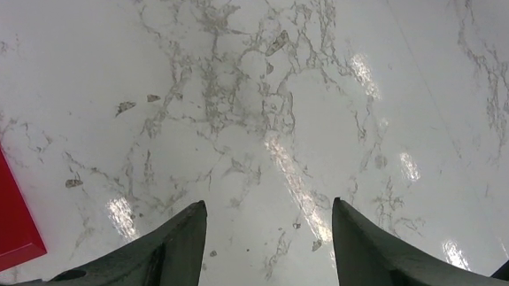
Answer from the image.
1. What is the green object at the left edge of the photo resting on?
The object at the left edge is red, not green, and it rests on the table surface.
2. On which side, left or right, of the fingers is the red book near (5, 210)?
left
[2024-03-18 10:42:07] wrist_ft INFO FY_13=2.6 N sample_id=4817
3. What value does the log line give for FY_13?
2.6 N
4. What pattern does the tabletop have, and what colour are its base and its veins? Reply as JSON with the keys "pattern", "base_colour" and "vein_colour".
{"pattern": "marble", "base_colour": "white", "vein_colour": "grey"}
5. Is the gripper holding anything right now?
No, there is nothing between the gripper's fingers.
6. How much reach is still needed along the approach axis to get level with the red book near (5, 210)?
0.038 metres
